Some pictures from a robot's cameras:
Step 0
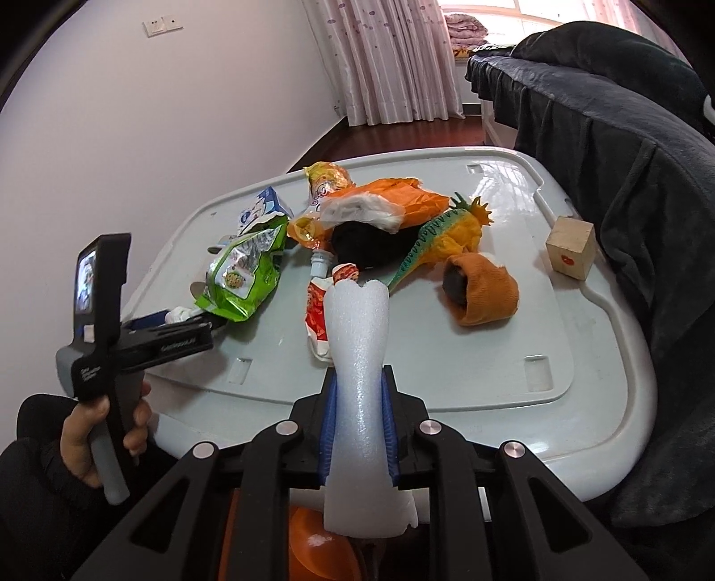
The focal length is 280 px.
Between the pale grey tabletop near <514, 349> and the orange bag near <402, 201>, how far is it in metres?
0.13 m
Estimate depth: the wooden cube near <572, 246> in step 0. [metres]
0.16 m
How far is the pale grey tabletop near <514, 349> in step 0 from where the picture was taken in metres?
0.17 m
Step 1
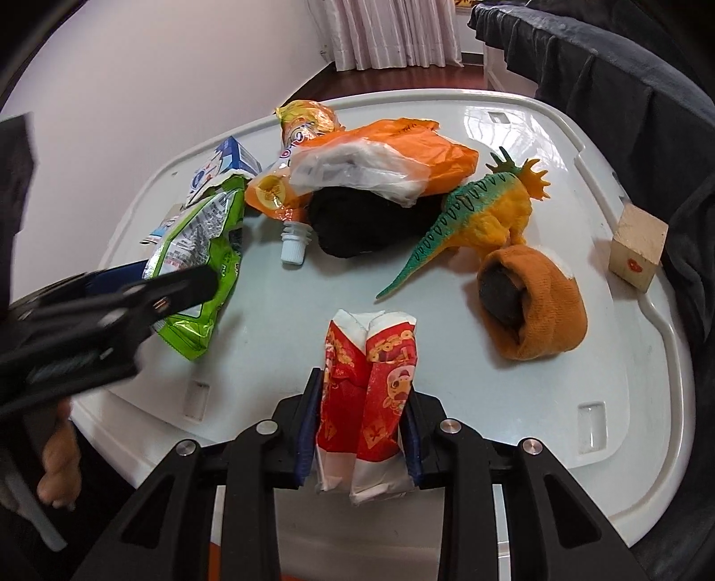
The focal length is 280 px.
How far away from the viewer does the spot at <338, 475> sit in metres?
0.09 m
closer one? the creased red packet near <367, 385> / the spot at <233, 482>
The spot at <233, 482>
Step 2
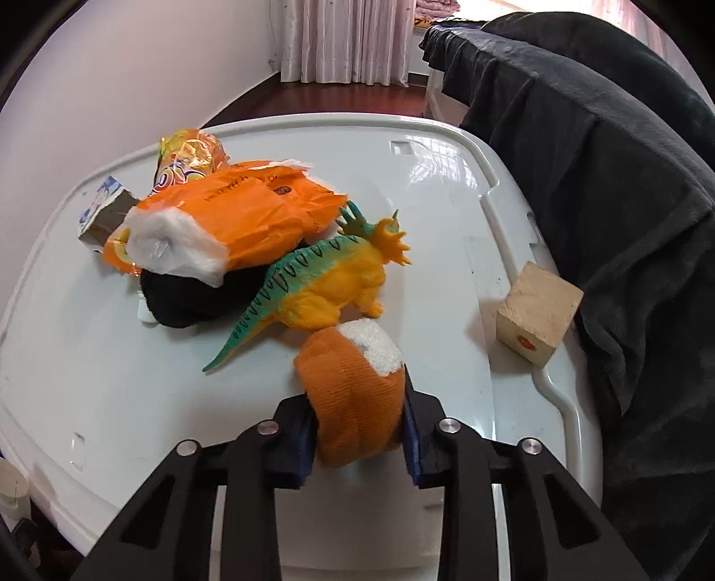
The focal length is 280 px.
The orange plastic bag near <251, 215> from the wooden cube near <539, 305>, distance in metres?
0.13 m
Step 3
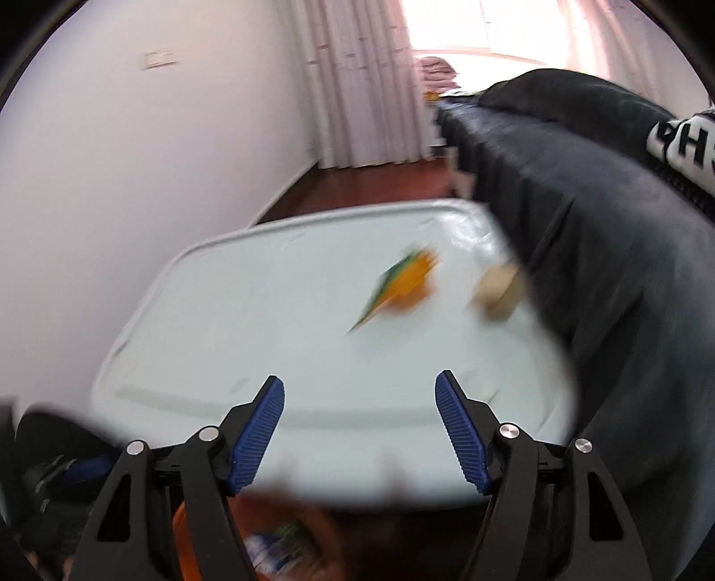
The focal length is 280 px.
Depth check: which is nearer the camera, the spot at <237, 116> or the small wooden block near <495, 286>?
The small wooden block near <495, 286>
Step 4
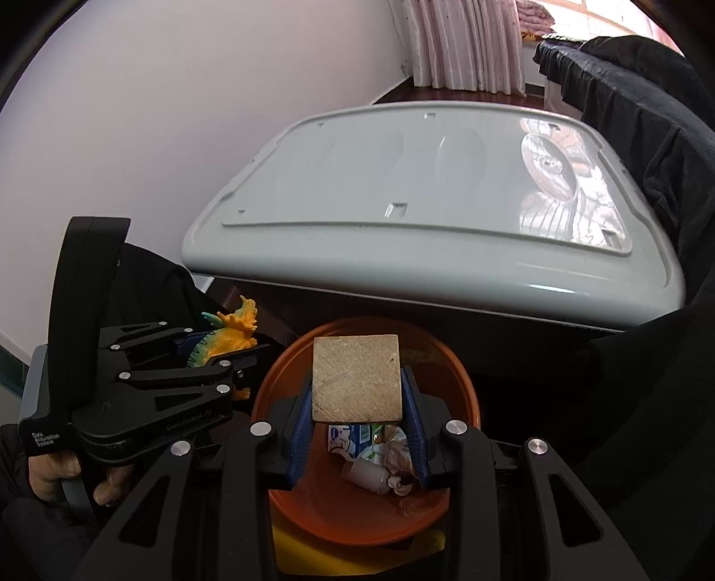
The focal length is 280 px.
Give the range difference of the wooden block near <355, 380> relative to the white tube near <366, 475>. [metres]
-0.27 m
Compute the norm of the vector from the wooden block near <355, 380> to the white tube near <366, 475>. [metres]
0.36 m
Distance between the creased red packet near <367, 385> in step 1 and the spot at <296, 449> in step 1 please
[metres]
0.04 m
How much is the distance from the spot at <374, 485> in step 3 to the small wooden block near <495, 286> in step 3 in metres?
0.22 m
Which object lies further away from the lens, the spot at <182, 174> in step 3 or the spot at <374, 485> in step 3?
The spot at <182, 174> in step 3
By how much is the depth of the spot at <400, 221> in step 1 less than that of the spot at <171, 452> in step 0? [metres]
0.04 m
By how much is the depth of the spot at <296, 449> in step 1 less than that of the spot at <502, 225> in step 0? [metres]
0.17 m
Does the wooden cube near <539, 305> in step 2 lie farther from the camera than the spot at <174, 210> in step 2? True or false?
True
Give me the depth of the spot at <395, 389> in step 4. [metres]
0.11 m
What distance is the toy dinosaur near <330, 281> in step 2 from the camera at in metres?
0.11 m
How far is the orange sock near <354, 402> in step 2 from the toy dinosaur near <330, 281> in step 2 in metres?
0.05 m
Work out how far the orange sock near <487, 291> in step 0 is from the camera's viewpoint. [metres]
0.16 m
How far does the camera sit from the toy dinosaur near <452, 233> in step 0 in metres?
0.20 m
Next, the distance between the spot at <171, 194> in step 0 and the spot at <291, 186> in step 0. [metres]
0.55 m
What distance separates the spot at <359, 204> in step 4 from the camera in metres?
0.28 m
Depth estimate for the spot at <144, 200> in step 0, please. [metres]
0.56 m
